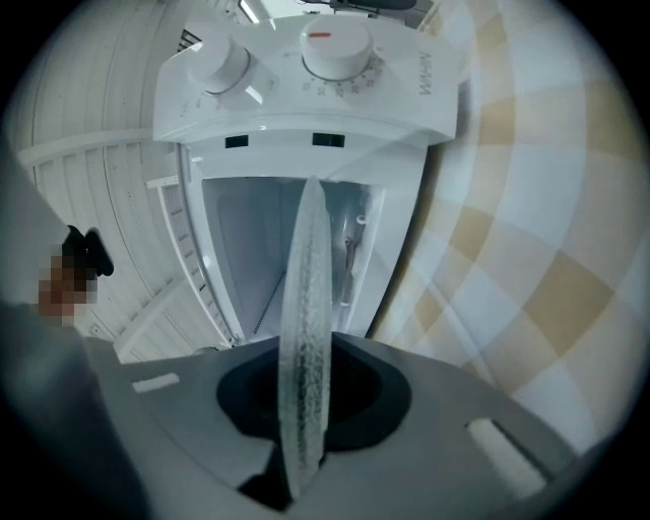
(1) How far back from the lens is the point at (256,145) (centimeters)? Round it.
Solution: ~11 cm.
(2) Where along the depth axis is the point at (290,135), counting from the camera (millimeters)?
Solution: ~102 mm.
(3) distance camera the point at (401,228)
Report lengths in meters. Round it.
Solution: ~0.13 m.
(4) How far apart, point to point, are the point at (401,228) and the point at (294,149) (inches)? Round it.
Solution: ~5 in.
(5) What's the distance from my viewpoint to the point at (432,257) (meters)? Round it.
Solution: ~0.12 m.
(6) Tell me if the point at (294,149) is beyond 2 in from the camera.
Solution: Yes.
